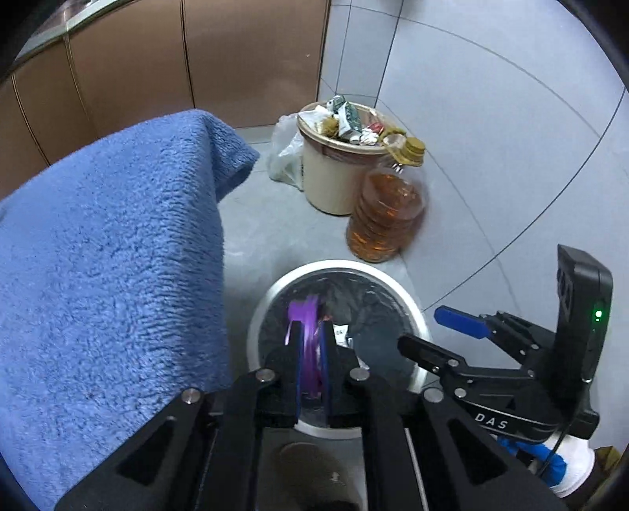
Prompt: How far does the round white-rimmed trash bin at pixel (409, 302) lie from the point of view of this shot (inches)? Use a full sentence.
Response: In this image, the depth of the round white-rimmed trash bin at pixel (409, 302) is roughly 13.0 inches.

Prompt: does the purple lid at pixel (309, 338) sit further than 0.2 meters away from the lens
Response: no

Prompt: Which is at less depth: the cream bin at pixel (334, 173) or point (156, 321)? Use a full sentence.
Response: Of the cream bin at pixel (334, 173) and point (156, 321), the camera is closer to point (156, 321).

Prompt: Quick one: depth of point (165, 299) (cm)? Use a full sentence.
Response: From where the picture was taken, point (165, 299) is about 10.0 centimeters away.

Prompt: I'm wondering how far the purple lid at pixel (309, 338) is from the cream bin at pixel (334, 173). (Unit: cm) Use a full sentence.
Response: Between the cream bin at pixel (334, 173) and the purple lid at pixel (309, 338), the distance is 53.4 centimeters.

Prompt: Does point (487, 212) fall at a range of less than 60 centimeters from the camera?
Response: yes

